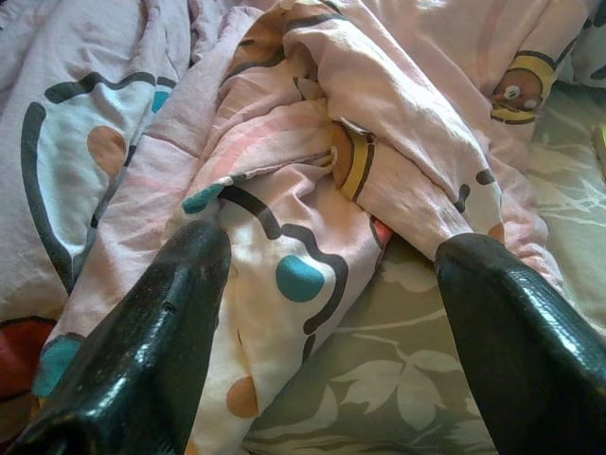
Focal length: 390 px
How far does the camera sit from point (342, 380) in millimeters? Digits only.
=> 256
How far does the camera sit from point (140, 281) in millimeters? Digits only.
=> 72
How far does the camera sit from point (417, 378) in millimeters? Digits only.
=> 259
